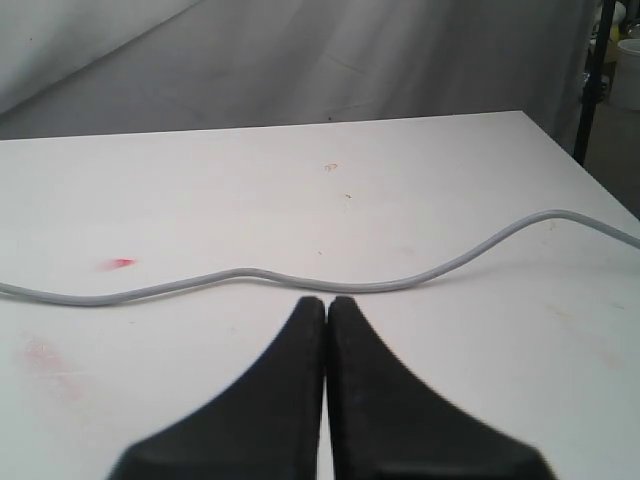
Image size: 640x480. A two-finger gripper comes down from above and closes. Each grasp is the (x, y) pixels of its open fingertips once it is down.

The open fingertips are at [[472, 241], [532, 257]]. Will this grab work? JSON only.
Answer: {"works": true}

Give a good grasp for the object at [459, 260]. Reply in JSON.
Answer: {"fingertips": [[479, 235], [509, 270]]}

